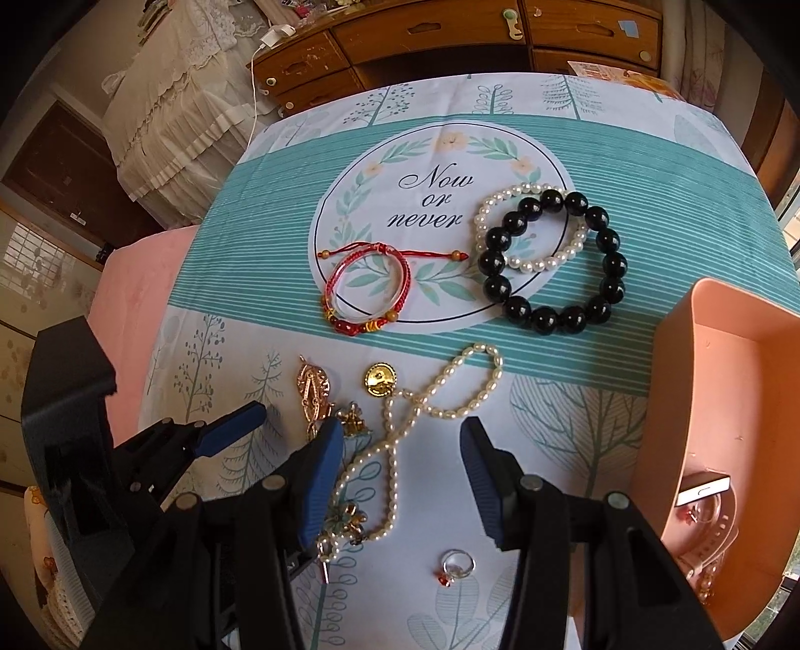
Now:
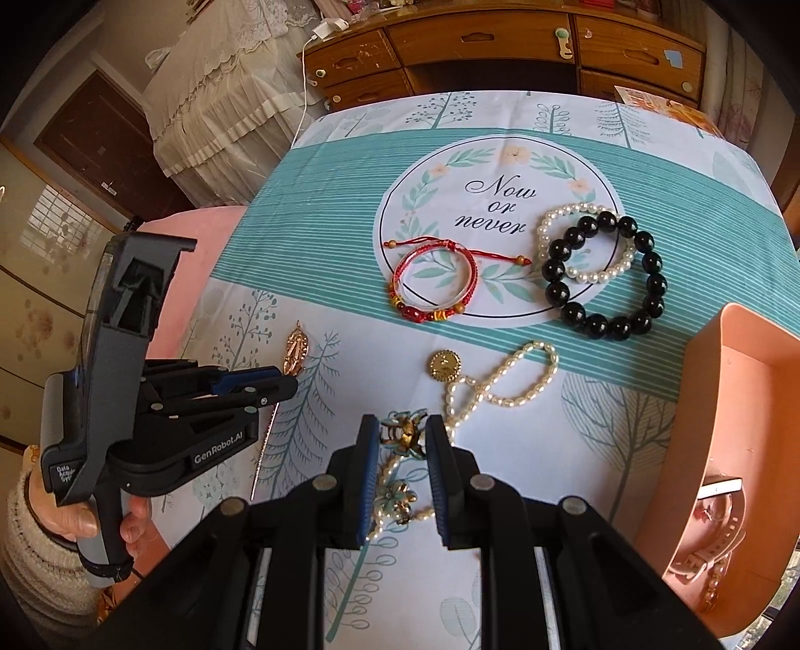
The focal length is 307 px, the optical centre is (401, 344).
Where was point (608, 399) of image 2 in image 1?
[564, 400]
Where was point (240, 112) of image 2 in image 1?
[196, 129]
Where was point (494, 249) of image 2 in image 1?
[428, 247]
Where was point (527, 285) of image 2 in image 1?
[465, 282]
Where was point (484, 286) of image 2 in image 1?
[418, 288]
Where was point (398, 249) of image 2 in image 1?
[331, 259]
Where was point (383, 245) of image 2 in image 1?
[317, 256]
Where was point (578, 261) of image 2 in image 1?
[522, 249]
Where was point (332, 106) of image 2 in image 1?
[285, 113]
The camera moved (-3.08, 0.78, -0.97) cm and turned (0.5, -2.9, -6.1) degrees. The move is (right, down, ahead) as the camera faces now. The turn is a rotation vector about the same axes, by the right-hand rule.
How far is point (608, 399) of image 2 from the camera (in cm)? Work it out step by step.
Match in image 1: (564, 400)
Lens distortion: too large to triangulate
Estimated depth ≈ 14.1 cm
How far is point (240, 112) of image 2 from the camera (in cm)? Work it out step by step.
Match in image 1: (196, 129)
Lens distortion: too large to triangulate
Estimated depth ≈ 83.2 cm
